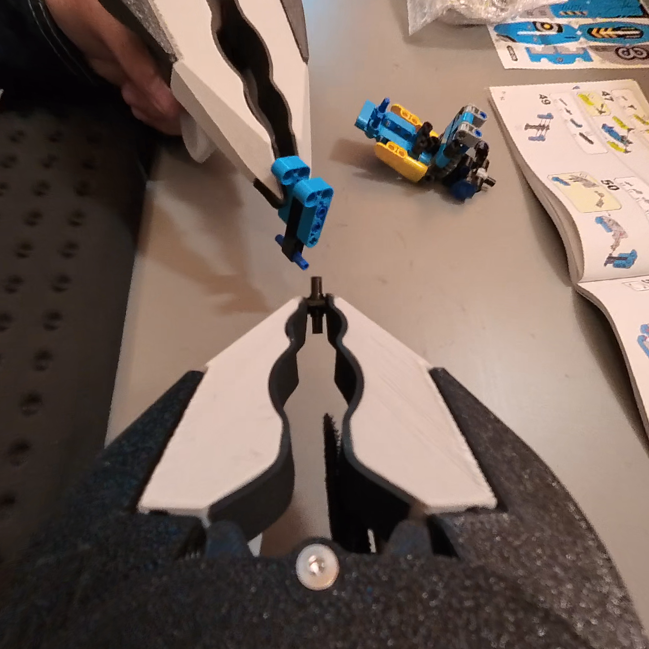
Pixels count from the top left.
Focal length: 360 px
(1) Please determine whether the spot at (105, 63) is closer to the camera than the spot at (287, 356). Return a boolean.
Solution: False
(2) What's the distance to the spot at (247, 382) from the camera position in cm?
Solution: Approximately 9.0 cm.
(3) Give the depth of the spot at (262, 518) relative to the camera. Use cm.
Solution: Approximately 7.1 cm.
(4) what is distance of the spot at (418, 51) to the camera
Use cm.
Solution: Approximately 32.1 cm.
